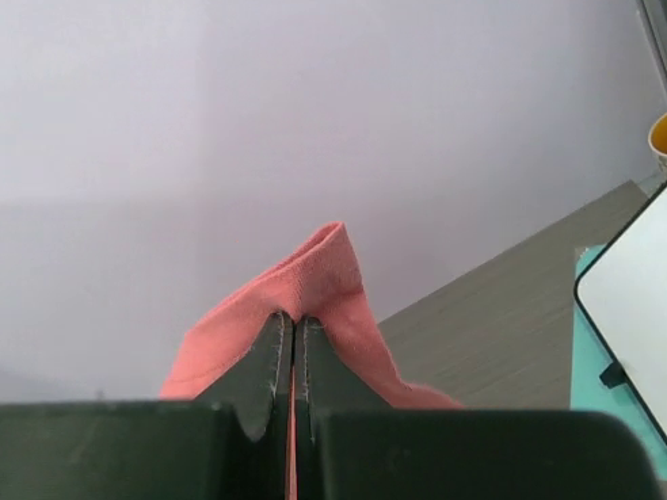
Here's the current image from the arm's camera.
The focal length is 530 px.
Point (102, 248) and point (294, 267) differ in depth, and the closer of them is point (294, 267).
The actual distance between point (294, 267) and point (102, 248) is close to 67 cm.
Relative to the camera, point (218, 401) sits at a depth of 8 cm.
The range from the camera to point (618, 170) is 76 cm.
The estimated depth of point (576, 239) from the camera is 77 cm.
